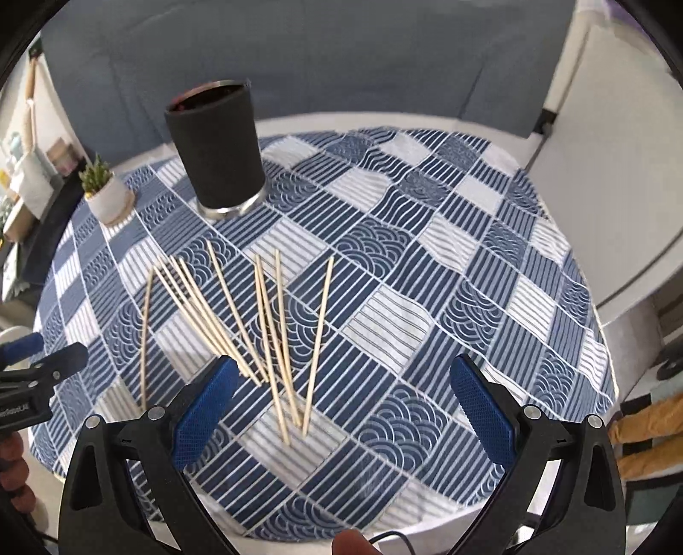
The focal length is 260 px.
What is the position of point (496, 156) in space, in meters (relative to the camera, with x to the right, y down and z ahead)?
(0.313, -0.256, 0.414)

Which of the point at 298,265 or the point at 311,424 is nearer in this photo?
the point at 311,424

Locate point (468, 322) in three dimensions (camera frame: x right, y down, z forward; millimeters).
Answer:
(142, 42, 266)

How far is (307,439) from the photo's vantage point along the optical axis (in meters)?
0.206

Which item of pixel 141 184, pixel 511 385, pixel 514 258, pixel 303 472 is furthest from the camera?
pixel 141 184

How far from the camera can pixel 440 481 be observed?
0.605 ft

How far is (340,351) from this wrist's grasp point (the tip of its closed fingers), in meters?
0.122

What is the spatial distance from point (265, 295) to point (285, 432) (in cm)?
13.9

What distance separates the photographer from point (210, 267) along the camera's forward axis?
11.34 inches

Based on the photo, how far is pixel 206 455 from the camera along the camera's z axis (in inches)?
7.41

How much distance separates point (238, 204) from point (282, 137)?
192mm

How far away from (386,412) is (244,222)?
0.281 meters

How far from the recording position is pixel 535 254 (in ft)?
1.058

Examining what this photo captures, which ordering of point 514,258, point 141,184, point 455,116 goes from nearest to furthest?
1. point 514,258
2. point 141,184
3. point 455,116

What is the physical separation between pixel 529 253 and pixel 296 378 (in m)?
0.368

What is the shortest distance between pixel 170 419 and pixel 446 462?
240mm

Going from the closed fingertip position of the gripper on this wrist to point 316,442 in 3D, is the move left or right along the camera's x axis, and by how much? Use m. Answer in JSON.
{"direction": "left", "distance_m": 0.023}

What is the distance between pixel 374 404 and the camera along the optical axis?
0.733 feet

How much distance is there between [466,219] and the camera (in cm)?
34.2

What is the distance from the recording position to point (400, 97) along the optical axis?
0.437 meters

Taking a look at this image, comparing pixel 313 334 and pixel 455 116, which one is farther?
pixel 455 116

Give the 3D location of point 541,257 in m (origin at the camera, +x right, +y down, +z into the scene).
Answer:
(0.311, -0.042, 0.320)

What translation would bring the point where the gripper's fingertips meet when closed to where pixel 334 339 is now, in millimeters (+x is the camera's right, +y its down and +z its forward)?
(-7, 18, 125)

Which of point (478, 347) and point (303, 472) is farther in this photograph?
point (478, 347)

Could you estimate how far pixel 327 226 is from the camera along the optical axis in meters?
0.321

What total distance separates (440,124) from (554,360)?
0.535m

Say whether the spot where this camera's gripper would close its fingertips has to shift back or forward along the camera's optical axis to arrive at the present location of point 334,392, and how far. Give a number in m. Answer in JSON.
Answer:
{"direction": "forward", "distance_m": 0.099}
